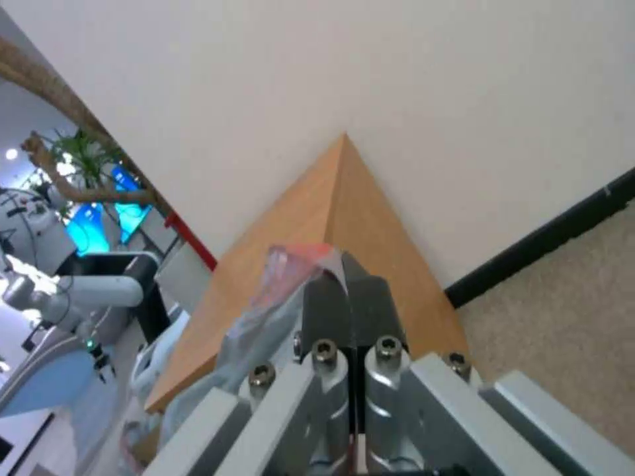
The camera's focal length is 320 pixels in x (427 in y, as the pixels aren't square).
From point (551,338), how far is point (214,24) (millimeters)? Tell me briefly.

The estimated distance from point (214,24) to point (551,338) is 798 mm.

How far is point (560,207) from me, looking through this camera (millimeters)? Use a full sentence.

Relative to the camera, point (560,207) sits at a depth of 719 mm.

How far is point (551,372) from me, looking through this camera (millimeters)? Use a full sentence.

In this image, the depth of point (551,372) is roughly 596 mm.

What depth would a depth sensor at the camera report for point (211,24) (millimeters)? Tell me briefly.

Point (211,24) sits 608 mm from the camera.

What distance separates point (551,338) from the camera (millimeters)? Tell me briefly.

Point (551,338) sits 630 mm from the camera.

